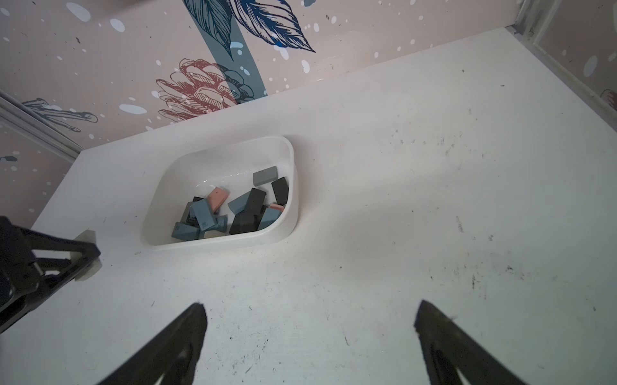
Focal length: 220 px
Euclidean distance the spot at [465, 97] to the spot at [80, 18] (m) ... 0.74
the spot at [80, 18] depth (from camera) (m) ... 0.42
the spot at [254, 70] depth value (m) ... 0.52
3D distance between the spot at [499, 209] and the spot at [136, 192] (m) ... 0.66
